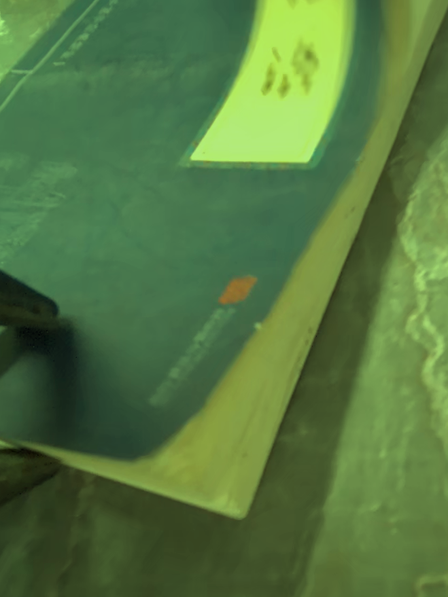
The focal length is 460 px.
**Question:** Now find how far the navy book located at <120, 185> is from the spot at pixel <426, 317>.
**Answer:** 0.08 metres

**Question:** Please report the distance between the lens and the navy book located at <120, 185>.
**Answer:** 0.12 metres

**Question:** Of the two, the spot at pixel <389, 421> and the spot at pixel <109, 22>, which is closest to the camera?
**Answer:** The spot at pixel <389, 421>

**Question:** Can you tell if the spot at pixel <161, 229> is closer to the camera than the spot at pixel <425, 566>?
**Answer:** No

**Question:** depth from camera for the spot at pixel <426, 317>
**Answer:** 0.09 metres

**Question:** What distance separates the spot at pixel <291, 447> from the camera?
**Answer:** 0.08 metres

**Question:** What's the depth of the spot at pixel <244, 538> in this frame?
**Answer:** 0.08 metres

